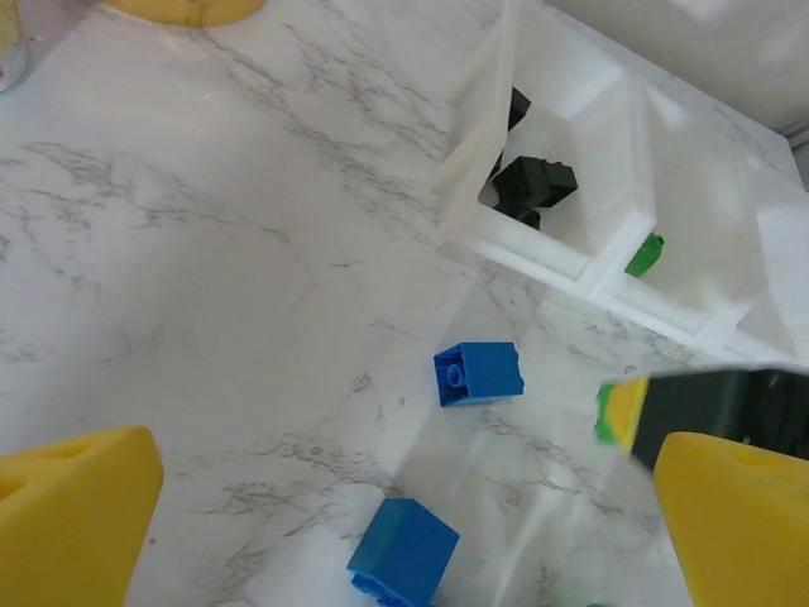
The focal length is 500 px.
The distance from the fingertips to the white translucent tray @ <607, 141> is 0.35 metres.
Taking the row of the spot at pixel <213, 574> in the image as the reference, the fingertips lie above it.
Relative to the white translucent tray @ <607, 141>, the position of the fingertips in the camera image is lower.
